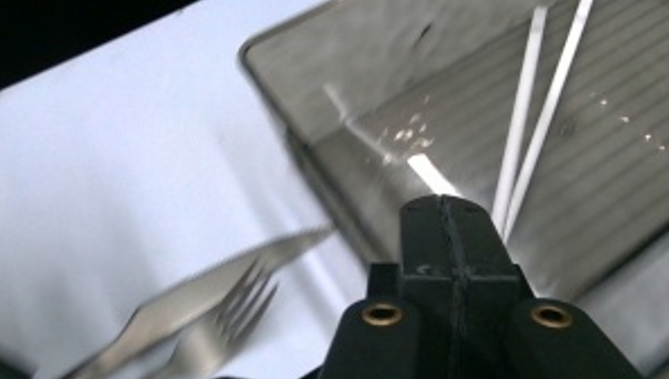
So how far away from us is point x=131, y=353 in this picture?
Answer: 0.231 meters
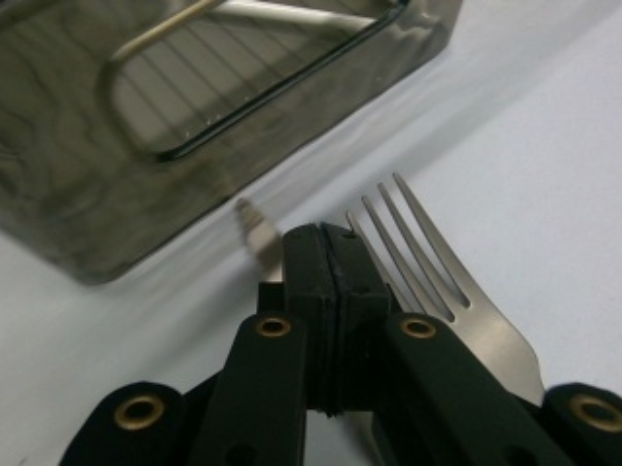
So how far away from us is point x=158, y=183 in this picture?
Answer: 0.099 meters
